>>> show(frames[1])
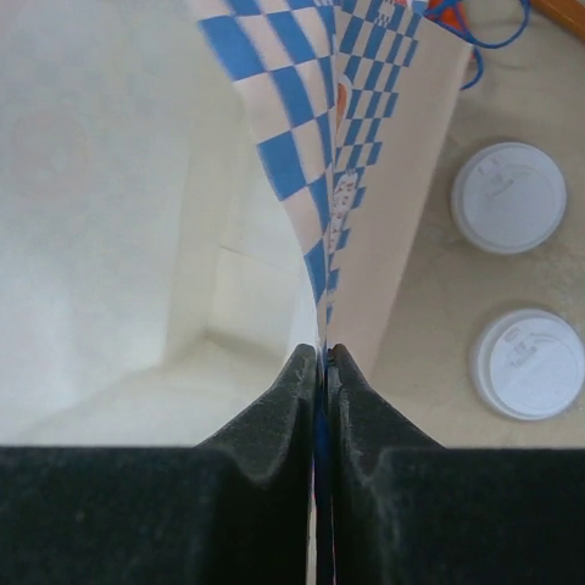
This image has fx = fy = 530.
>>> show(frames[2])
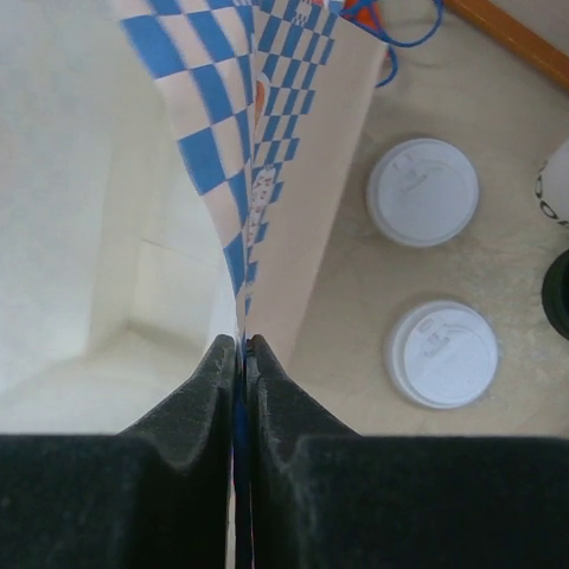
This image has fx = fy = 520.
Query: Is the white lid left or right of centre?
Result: right
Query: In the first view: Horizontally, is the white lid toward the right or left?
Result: right
